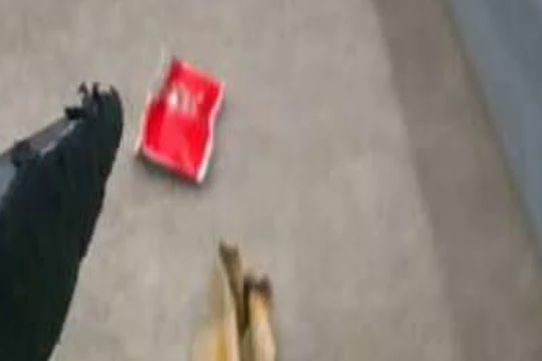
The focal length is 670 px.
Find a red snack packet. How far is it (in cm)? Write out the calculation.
Position in the image: (175, 140)
Opposite edges: (145, 108), (214, 128)
Apparent span = √((214 - 145)² + (128 - 108)²) = 72 px
True span ≈ 8.5 cm
Distance from the camera = focal length · true span / apparent span = 670 · 8.5 / 72 = 79.1 cm
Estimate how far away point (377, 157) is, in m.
0.809
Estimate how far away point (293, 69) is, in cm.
94.6
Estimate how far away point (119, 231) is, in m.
0.678
